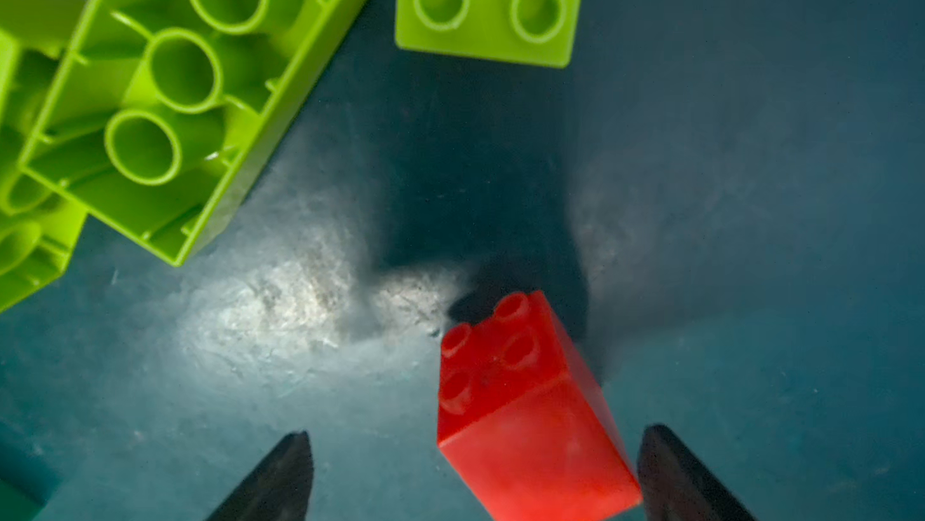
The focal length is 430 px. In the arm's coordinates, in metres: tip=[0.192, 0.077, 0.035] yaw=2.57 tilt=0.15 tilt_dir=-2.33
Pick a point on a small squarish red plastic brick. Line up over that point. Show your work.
Small squarish red plastic brick: pixel (530, 441)
Where the gripper would land: (479, 474)
Error right in the image ≈ 0.010 m
Error up in the image ≈ 0.010 m
Image right, in the arm's axes = (cos(yaw), sin(yaw)) = (cos(2.57), sin(2.57)) = (-0.841, 0.541)
Image up, in the arm's axes = (-sin(yaw), cos(yaw)) = (-0.541, -0.841)
Move = error right × image right + error up × image up = 0.010 × (-0.841, 0.541) + 0.010 × (-0.541, -0.841) = (-0.014, -0.003) m
Target = tip + move = (0.192, 0.077) + (-0.014, -0.003) = (0.178, 0.074) m
Length of the move = √((-0.014)² + (-0.003)²) = 0.014 m
Lined up to begin with (within 0.02 m)? 0.014 < 0.02, so yes
